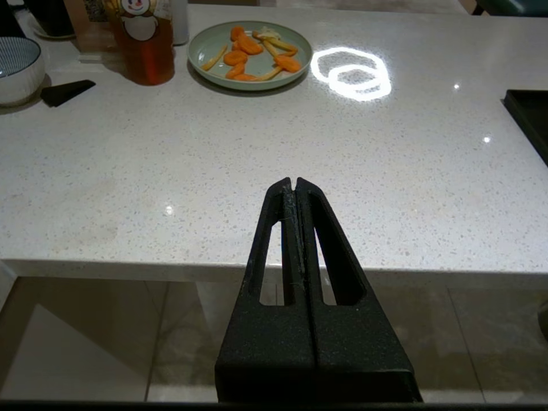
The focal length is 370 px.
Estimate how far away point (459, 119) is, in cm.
53.3
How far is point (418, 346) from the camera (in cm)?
118.6
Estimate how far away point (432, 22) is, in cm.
73.1
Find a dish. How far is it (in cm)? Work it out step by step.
Pixel: (209, 41)
Edges: (188, 55), (311, 55)
Size in the image = 311 - 188 = 123 px
Real size ≈ 19.9 cm
Distance from the camera = focal length × real size / size in the image = 370 × 19.9 / 123 = 59.9 cm
